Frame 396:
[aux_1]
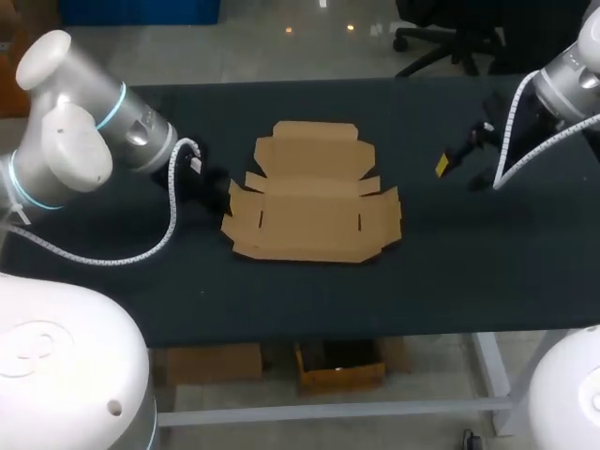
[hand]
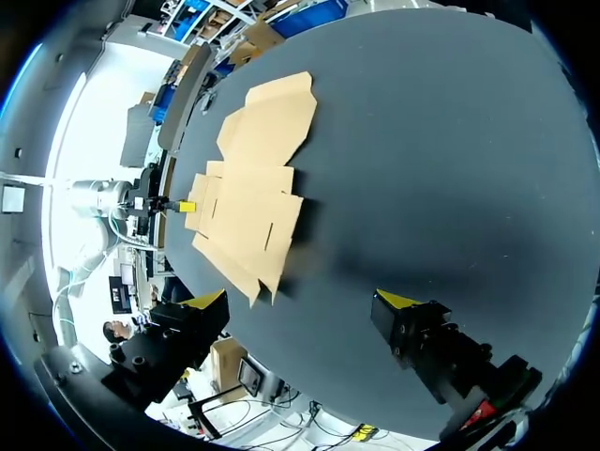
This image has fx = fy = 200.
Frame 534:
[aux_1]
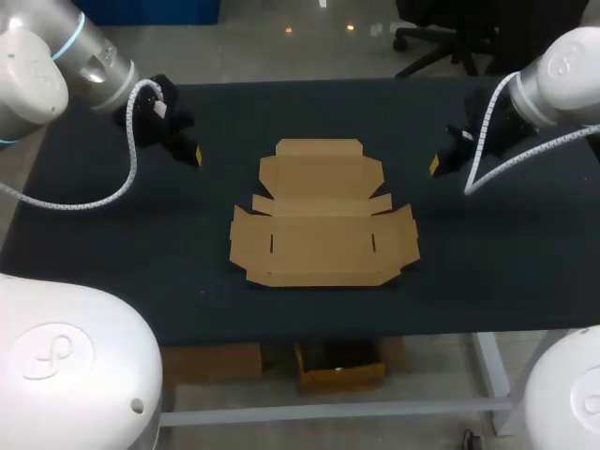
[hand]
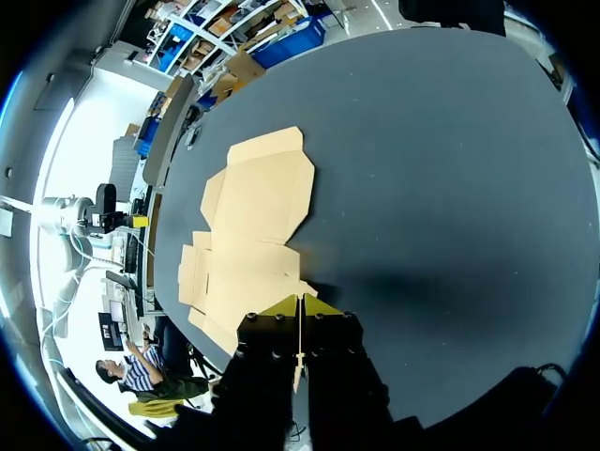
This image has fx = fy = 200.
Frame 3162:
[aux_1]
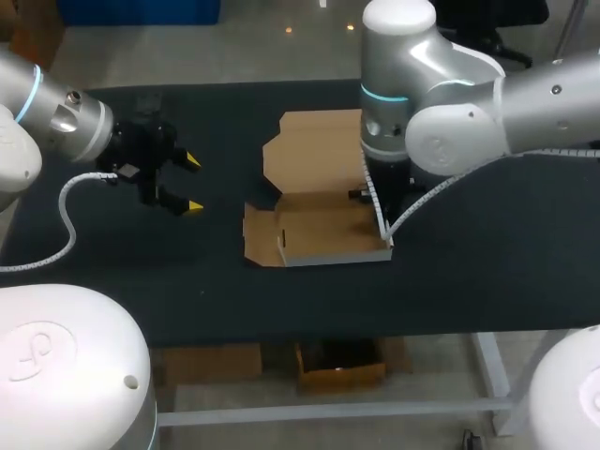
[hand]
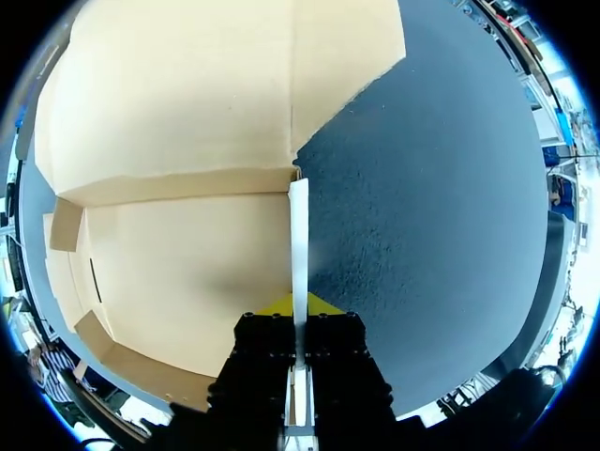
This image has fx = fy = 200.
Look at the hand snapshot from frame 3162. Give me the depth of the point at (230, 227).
About 10.4 centimetres
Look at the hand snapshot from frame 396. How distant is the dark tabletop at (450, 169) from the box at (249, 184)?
About 30.0 centimetres
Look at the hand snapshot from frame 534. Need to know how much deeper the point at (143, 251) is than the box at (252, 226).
About 74.6 centimetres
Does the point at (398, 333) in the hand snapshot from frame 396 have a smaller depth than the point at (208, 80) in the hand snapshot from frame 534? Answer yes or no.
Yes
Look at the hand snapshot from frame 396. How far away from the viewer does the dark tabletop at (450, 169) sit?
About 15.0 centimetres
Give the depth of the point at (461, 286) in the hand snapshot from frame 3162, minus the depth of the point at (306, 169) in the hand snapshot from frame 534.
-14.0 centimetres
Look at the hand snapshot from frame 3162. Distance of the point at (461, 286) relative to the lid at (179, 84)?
About 26.2 centimetres
